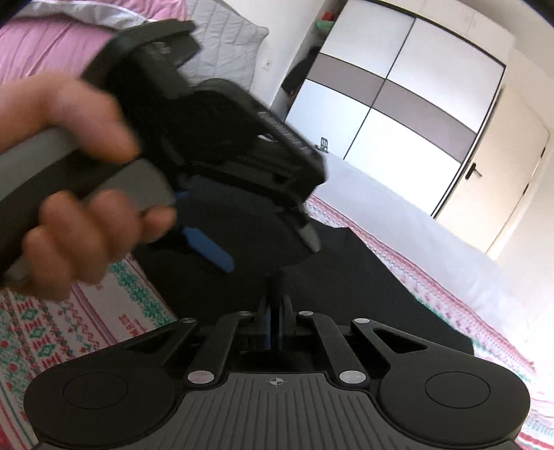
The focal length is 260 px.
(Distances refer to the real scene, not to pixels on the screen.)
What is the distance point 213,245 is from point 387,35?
2274mm

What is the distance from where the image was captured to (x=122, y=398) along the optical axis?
42 millimetres

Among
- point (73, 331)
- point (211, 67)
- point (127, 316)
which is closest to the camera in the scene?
point (73, 331)

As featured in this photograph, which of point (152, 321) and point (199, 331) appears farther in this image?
point (152, 321)

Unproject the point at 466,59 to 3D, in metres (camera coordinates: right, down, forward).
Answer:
(1.448, -1.412, 1.227)

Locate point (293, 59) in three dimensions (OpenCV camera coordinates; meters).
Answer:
(0.106, -1.575, 1.836)

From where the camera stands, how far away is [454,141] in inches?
59.43

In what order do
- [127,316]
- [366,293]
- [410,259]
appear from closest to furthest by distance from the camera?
[127,316]
[366,293]
[410,259]

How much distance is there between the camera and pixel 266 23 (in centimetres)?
131.5

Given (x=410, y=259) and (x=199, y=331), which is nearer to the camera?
(x=199, y=331)

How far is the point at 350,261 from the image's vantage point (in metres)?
0.34

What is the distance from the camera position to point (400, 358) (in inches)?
2.37

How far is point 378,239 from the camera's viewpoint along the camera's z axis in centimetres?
49.5

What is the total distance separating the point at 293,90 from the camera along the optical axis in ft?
6.55

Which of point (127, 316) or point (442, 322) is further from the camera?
point (442, 322)

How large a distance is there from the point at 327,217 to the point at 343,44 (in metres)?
2.03

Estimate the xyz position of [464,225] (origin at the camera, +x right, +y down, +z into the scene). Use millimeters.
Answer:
(1688, -136, 1920)

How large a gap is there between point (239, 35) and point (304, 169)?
5.322 ft

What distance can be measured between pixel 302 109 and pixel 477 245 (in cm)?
205.9

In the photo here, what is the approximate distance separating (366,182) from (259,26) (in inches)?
49.94

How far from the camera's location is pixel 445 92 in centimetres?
141.5

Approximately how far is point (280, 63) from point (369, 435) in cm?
229.2

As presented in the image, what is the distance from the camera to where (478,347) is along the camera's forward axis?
29.2 centimetres
